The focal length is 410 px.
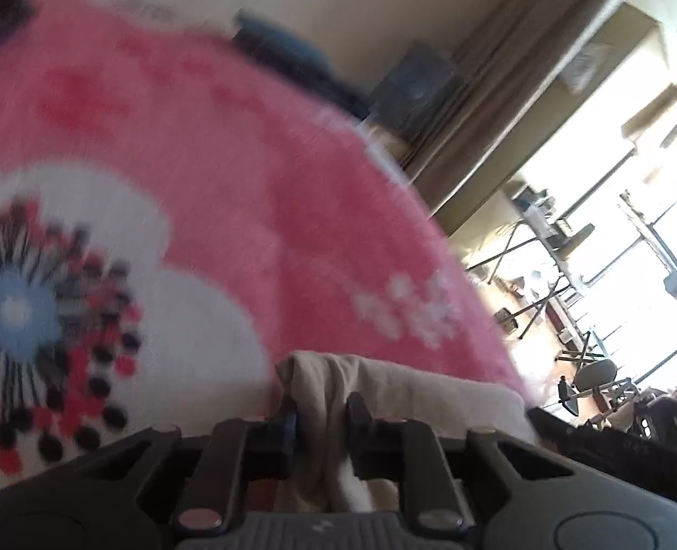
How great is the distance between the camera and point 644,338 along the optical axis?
84.50 inches

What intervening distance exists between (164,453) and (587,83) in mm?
1931

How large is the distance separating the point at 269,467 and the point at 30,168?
0.221 meters

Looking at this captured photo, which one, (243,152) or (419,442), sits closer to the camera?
(419,442)

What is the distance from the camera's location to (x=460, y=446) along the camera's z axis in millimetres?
90

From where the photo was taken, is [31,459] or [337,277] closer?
[31,459]

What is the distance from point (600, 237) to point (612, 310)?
1.646ft

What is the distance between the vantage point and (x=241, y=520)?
5.8 cm

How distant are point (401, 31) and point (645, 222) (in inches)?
80.97

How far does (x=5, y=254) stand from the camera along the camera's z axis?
14.7 centimetres

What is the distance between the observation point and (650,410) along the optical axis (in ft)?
3.956

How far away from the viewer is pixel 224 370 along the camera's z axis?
0.635ft

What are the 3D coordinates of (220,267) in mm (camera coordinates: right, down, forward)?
(-71, -5, 240)

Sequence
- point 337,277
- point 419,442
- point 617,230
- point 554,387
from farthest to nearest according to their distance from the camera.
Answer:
point 617,230, point 554,387, point 337,277, point 419,442

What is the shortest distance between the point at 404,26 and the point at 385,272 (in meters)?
1.469

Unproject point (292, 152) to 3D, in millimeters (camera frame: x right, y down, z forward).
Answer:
(-47, -129, 415)

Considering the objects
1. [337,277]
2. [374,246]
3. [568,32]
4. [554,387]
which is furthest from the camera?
[554,387]

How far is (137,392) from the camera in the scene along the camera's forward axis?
155mm

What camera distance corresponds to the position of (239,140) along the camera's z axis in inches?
14.28

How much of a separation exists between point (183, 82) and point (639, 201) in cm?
287.4

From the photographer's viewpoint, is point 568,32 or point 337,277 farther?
point 568,32

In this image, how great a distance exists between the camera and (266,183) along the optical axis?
13.37 inches

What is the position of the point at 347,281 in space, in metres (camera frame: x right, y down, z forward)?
(0.007, 0.005, 0.310)
